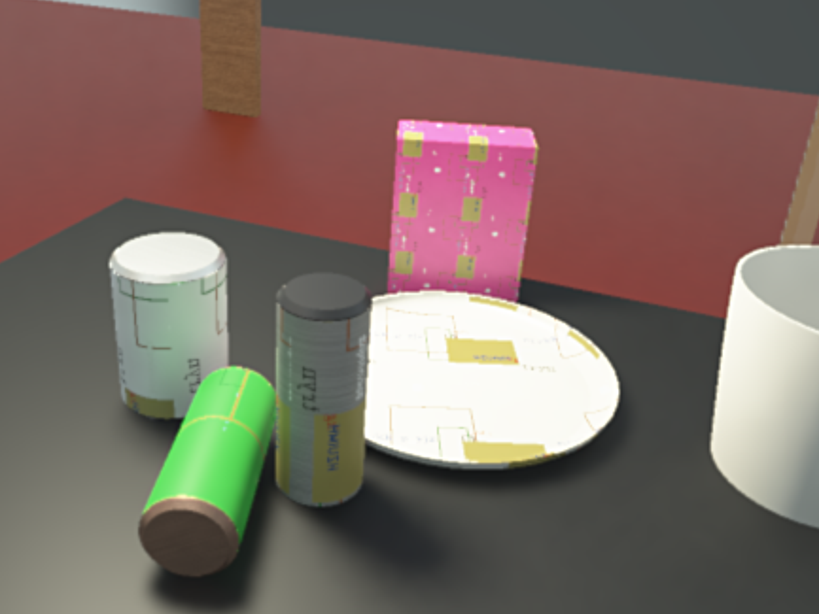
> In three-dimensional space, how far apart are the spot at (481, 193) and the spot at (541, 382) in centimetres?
16.9
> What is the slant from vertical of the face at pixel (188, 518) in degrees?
2
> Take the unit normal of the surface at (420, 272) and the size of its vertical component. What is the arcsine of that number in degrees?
0
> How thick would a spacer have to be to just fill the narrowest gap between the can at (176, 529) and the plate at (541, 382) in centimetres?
3.0
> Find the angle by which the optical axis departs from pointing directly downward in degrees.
62
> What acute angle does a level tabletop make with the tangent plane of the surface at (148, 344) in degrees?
90
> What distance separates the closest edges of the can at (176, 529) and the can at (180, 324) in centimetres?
1.3
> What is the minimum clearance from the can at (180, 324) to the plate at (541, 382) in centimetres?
5.0
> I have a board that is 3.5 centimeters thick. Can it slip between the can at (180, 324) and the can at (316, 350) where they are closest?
Yes.
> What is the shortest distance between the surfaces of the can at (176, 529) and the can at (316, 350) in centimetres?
0.6
